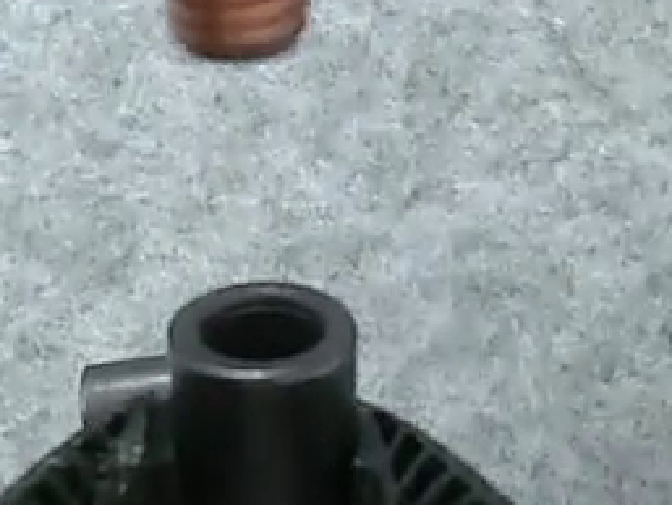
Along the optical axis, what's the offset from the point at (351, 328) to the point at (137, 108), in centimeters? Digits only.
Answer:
14
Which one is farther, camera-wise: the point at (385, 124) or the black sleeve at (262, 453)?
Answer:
point at (385, 124)
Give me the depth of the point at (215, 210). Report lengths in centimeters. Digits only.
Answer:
25
